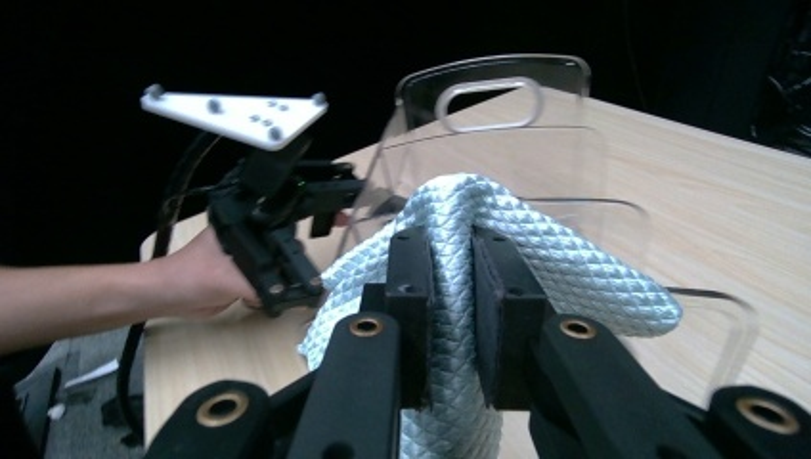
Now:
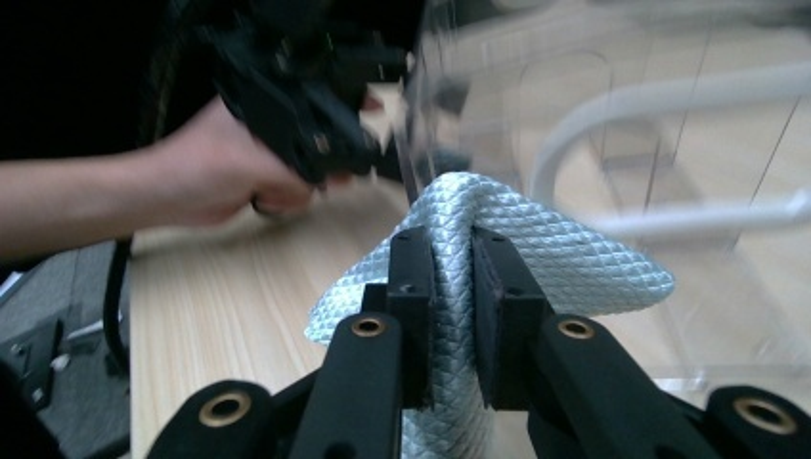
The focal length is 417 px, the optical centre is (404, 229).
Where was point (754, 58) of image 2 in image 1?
[669, 149]
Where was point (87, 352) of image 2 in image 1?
[83, 401]
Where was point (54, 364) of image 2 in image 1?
[50, 413]
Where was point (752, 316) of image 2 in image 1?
hidden
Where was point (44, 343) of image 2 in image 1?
[41, 392]
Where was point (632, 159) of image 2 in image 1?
hidden
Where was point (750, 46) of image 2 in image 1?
[668, 137]
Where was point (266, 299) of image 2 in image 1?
[257, 368]
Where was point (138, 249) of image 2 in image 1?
[150, 324]
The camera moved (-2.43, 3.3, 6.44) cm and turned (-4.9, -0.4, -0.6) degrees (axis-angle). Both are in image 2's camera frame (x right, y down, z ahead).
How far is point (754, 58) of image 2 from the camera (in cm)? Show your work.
Match in image 1: (669, 149)
Lens distortion: small
Without the rotation = (669, 149) rotated by (4.9, 0.4, 0.6) degrees = (680, 114)
Shift in x = 680 - 754 = -74 px
Pixels from centre = 680 - 404 = 276 px
Depth = (focal length * move right - pixels from centre * move ahead) / shift = (417 * (-2.43) - 276 * 6.44) / (-74) = (-1013.31 - 1777.44) / (-74) = -2790.75 / (-74) = 37.7 cm
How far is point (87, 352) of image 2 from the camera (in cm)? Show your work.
Match in image 1: (83, 401)
Lens distortion: small
Without the rotation = (83, 401) rotated by (4.9, 0.4, 0.6) degrees = (96, 357)
Shift in x = 96 - 87 = 9 px, too small to triangulate
Estimated depth ~ 107.9 cm
